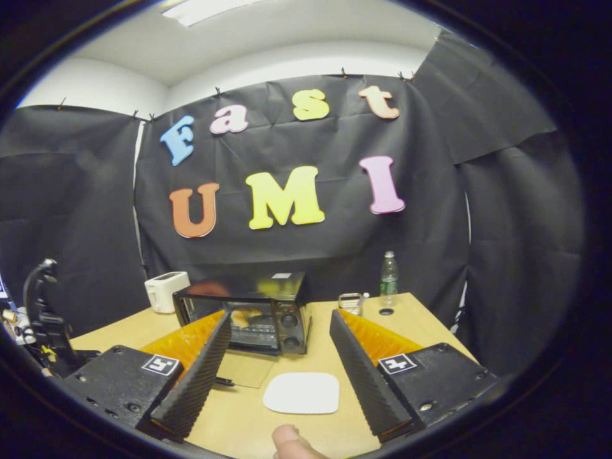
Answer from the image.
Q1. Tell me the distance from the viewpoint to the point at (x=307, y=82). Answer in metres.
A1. 1.02

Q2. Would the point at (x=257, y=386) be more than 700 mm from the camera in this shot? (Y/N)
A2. N.

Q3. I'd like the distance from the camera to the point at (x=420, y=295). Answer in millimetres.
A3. 817

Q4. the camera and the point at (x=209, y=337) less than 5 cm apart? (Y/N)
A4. N.

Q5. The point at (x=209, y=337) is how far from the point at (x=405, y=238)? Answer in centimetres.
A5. 90

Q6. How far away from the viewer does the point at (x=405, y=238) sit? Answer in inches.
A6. 33

